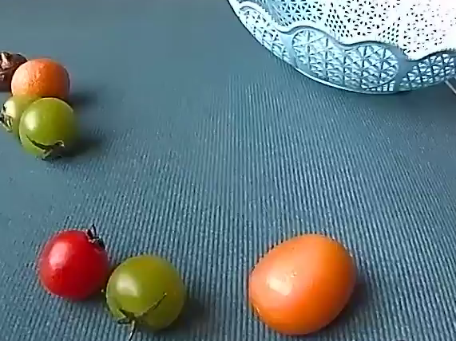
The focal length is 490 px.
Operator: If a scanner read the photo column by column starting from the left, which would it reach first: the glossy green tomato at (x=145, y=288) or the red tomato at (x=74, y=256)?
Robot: The red tomato
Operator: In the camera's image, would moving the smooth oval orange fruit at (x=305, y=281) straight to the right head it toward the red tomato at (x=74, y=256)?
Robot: No
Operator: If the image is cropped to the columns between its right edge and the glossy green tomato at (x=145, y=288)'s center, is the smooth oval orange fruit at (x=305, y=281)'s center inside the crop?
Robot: Yes
